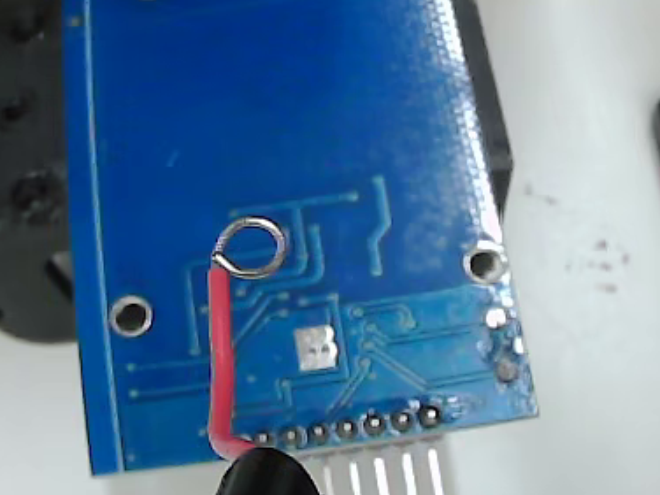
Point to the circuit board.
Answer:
(276, 67)

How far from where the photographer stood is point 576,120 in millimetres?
329

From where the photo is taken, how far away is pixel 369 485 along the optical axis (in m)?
0.30

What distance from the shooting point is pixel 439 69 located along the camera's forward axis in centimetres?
25.8

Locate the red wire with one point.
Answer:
[220,357]

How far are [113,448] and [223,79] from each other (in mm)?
83

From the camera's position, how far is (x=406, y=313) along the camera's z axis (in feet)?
0.78

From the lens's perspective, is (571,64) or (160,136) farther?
(571,64)

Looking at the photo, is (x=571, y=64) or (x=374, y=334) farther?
(x=571, y=64)

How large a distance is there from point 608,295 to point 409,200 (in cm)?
8.7

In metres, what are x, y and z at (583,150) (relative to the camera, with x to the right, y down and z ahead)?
(0.069, -0.027, 0.325)

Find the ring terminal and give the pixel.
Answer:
(250,248)

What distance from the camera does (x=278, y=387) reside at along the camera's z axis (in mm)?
234

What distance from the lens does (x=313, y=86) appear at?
10.16 inches

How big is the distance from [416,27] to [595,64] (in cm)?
9.2

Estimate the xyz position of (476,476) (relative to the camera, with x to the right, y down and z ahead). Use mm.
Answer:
(36, 57, 295)

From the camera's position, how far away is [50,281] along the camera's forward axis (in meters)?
0.28

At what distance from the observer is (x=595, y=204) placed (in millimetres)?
320

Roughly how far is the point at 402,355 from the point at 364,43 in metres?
0.07
